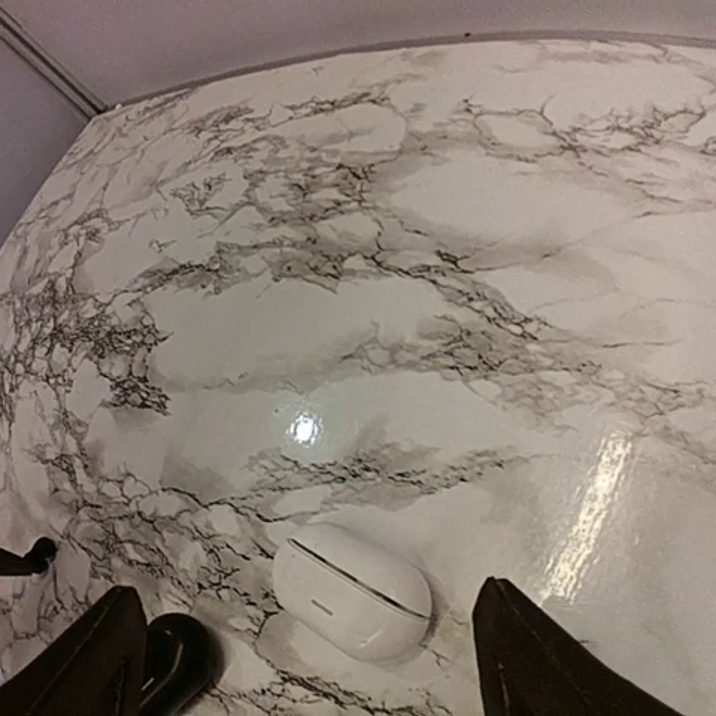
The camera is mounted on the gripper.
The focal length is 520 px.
the charging case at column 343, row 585 approach depth from the gripper tips: 55 millimeters.
hand lateral shift for the charging case: 12 millimeters right.
